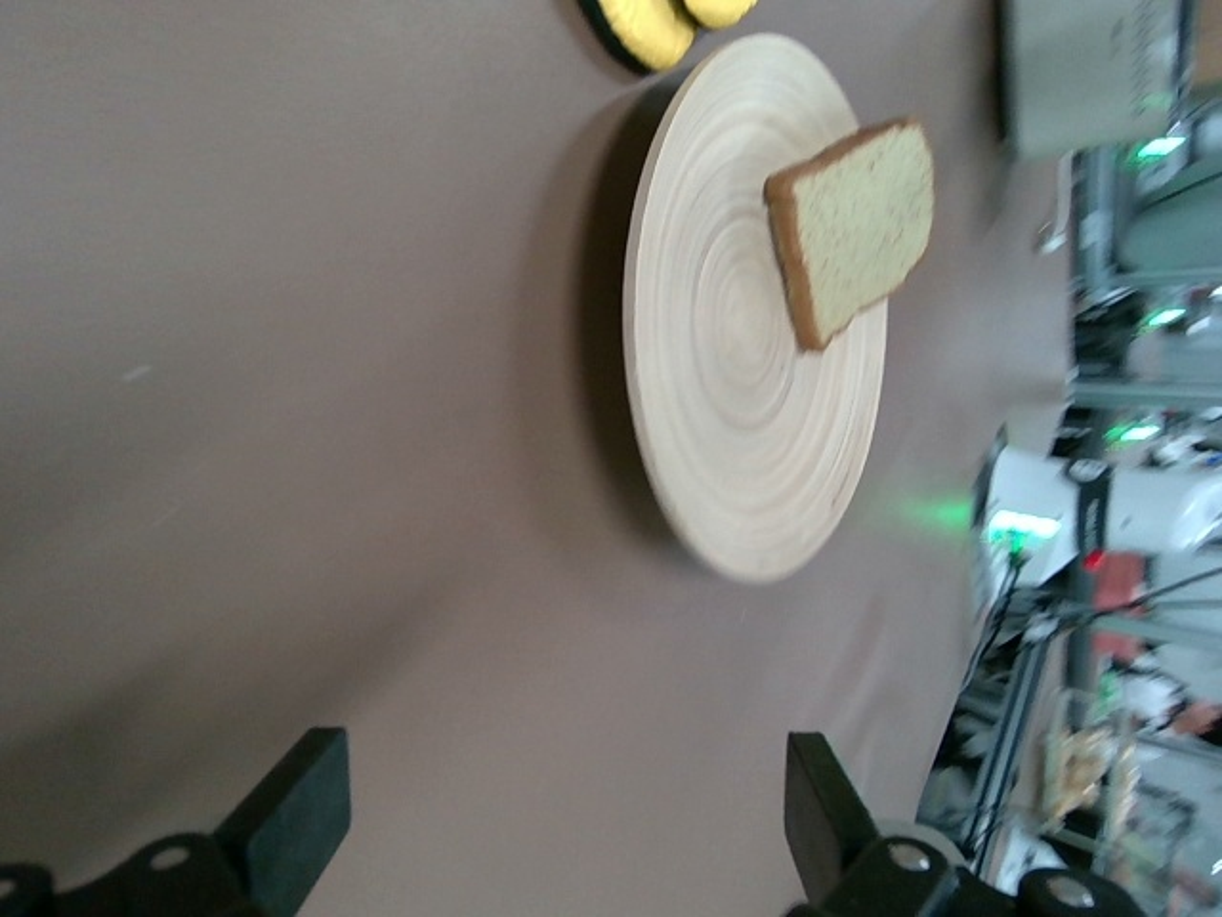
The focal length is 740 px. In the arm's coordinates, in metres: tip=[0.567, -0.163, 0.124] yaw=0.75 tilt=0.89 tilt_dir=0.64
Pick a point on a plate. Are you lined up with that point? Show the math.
Plate: pixel (745, 383)
Going straight down, the gripper lands at: (280, 613)
Error right in the picture ≈ 0.287 m
Error up in the picture ≈ 0.060 m
Picture right, in the arm's axes = (cos(yaw), sin(yaw)) = (cos(0.75), sin(0.75)) = (0.732, 0.682)
Picture up, in the arm's axes = (-sin(yaw), cos(yaw)) = (-0.682, 0.732)
Move = error right × picture right + error up × picture up = 0.287 × (0.732, 0.682) + 0.060 × (-0.682, 0.732) = (0.169, 0.240) m
New position = tip + move = (0.567, -0.163) + (0.169, 0.240) = (0.736, 0.077) m
Distance to move = √(0.169² + 0.240²) = 0.294 m
Lined up (within 0.02 m)? 0.294 ≥ 0.02, so no
